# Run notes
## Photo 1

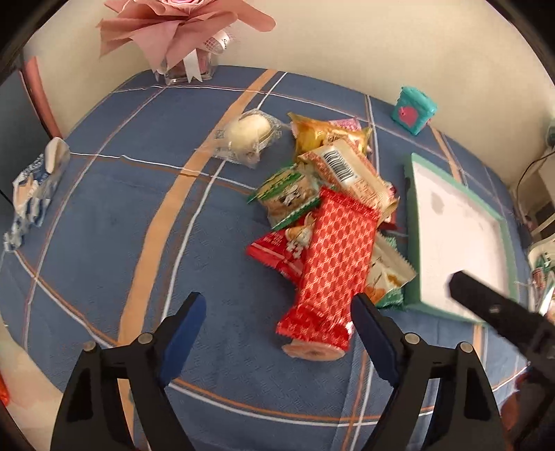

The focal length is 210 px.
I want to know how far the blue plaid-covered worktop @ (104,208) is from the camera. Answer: ~20.0 cm.
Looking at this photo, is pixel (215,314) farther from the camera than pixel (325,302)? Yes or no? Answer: Yes.
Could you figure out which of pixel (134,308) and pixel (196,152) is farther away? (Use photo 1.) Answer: Pixel (196,152).
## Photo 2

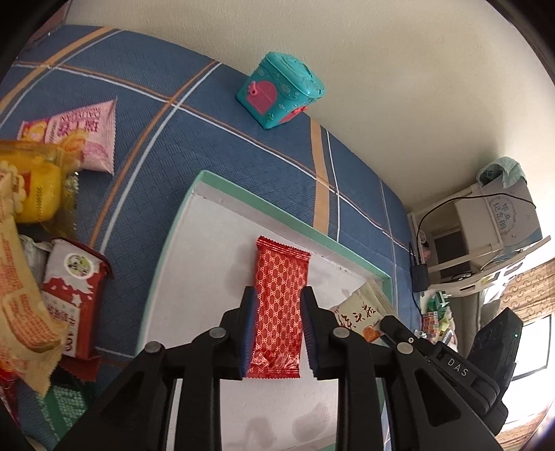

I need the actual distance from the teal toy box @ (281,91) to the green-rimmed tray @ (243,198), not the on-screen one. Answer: ~14.4 cm.
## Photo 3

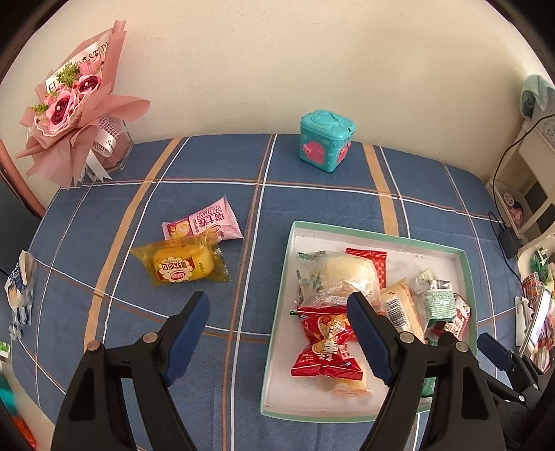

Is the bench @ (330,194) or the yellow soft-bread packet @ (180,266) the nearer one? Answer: The yellow soft-bread packet.
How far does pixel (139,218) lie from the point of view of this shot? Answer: ~30.5 cm.
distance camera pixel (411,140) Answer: ~40.2 cm.
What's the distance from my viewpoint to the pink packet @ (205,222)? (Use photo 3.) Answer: ~26.2 cm.
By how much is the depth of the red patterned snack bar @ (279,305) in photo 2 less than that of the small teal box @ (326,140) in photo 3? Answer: 13.2 cm.
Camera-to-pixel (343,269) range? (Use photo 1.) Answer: ~14.3 cm.
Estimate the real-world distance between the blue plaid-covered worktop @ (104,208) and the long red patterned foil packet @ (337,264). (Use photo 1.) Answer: ~26.8 cm.
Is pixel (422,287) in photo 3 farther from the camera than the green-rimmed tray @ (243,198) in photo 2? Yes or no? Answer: Yes.
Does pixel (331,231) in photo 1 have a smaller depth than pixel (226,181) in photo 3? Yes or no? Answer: Yes.
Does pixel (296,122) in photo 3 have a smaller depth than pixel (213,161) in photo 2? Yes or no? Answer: No.
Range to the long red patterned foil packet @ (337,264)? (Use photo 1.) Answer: ~14.3 cm.
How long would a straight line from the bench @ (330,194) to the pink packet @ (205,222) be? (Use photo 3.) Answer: ~19.3 cm.
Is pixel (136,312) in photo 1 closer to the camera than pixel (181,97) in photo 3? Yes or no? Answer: Yes.
